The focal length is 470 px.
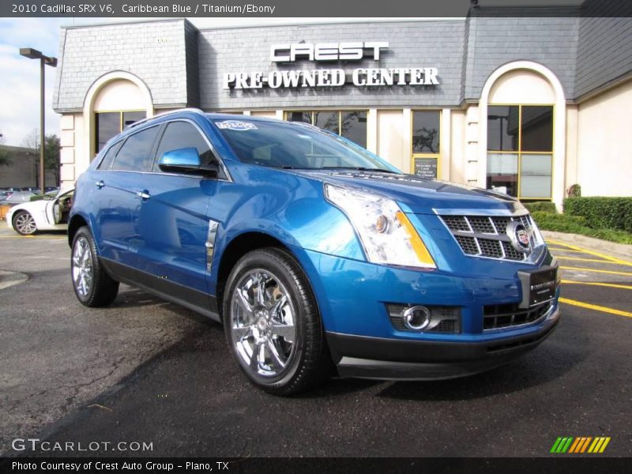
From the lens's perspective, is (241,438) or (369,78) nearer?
(241,438)

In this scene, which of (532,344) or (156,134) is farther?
(156,134)

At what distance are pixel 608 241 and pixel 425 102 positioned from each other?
27.1ft

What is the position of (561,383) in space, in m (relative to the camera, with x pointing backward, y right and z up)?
(-2.93, 1.52, -0.91)

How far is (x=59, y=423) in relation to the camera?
2443 millimetres

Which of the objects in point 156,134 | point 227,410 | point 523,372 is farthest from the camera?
point 156,134

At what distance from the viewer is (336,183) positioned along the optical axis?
2625 mm

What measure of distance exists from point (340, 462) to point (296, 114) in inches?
636

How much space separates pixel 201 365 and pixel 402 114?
15.1 m

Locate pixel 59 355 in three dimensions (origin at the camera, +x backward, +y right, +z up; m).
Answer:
(-3.46, -1.87, -0.86)

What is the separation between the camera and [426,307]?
7.65 feet

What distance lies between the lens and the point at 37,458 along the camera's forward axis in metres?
2.12

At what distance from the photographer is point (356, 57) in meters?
16.3

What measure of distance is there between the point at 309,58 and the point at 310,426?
52.6 feet

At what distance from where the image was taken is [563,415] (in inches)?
99.7

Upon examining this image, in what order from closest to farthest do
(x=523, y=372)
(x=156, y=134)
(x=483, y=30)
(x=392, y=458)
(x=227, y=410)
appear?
(x=392, y=458) → (x=227, y=410) → (x=523, y=372) → (x=156, y=134) → (x=483, y=30)

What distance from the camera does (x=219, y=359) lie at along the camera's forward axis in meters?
3.33

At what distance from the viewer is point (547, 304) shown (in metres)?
2.77

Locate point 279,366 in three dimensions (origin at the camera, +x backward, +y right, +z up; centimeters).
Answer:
(-269, -21, -74)

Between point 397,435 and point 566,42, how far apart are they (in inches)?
676

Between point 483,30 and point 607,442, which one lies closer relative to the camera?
point 607,442

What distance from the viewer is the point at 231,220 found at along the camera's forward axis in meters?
2.93

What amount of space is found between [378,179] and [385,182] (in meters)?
0.14
